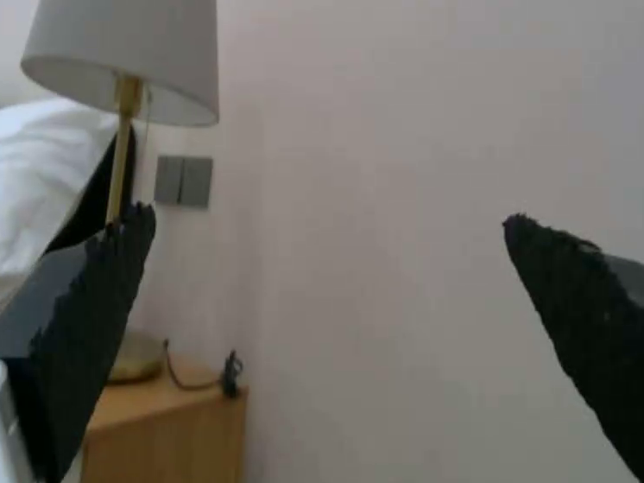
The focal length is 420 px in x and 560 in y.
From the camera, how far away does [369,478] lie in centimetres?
73.0

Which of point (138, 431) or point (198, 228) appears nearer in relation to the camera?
point (138, 431)

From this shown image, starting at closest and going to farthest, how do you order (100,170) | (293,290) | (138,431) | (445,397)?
1. (138,431)
2. (445,397)
3. (293,290)
4. (100,170)

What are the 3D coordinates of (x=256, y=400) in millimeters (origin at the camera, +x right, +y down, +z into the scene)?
(-133, 240, 846)

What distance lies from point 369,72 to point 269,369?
0.476 m

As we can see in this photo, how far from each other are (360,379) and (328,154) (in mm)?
323

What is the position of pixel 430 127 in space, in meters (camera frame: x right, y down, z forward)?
(0.185, -0.148, 0.735)

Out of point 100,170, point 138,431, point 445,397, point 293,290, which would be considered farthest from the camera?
point 100,170

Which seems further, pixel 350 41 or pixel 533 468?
pixel 350 41

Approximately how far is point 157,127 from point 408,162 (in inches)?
26.31

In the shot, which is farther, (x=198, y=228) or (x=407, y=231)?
(x=198, y=228)

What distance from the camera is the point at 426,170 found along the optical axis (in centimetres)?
73.3

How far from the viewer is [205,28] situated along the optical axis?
0.686 metres

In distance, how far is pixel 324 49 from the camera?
2.788 ft

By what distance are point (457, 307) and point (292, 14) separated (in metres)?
0.564

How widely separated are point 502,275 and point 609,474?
0.230m

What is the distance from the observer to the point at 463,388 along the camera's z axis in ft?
2.220

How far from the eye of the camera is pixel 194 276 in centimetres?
95.5

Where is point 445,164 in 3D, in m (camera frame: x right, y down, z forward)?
(0.205, -0.097, 0.719)

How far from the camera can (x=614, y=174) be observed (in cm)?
60.8

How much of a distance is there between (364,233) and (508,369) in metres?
0.282

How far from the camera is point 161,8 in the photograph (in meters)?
0.604

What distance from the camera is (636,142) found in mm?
599
